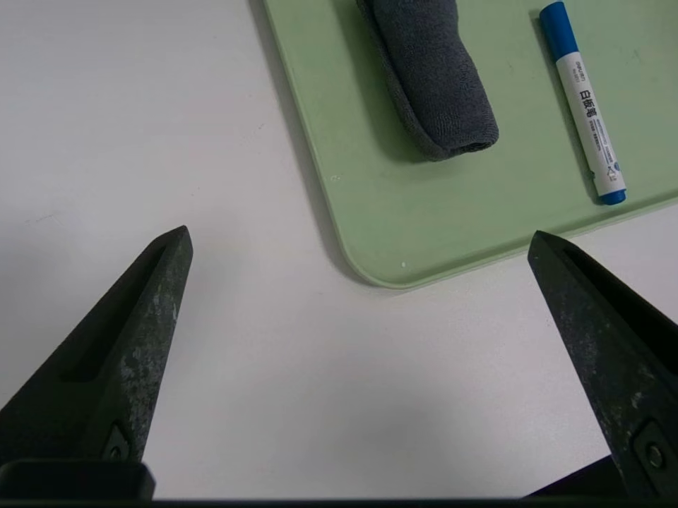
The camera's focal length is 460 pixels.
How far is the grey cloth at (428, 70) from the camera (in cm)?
25.6
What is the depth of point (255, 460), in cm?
24.3
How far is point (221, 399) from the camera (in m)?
0.244
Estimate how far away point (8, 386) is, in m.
0.224
